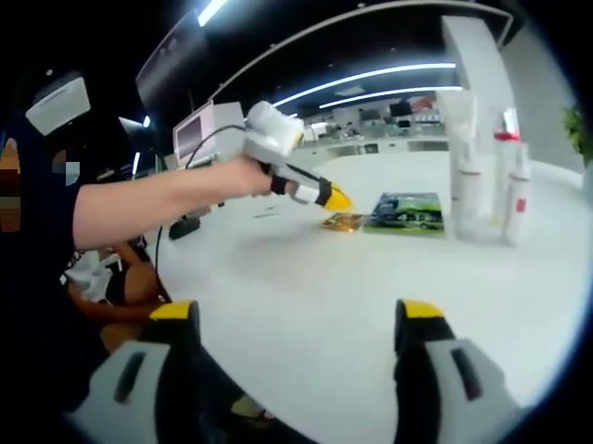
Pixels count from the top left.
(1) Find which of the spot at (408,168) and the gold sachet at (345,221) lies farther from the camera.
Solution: Looks like the spot at (408,168).
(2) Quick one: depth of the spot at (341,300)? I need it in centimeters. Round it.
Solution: That's 16 cm.
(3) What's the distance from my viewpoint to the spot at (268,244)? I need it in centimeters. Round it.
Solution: Close to 30 cm.
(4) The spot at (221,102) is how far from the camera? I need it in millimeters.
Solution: Estimated at 3808 mm.
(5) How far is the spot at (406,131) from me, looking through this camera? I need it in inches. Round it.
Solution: Depth: 146 in.
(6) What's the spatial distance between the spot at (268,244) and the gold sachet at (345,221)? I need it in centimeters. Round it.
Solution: About 13 cm apart.
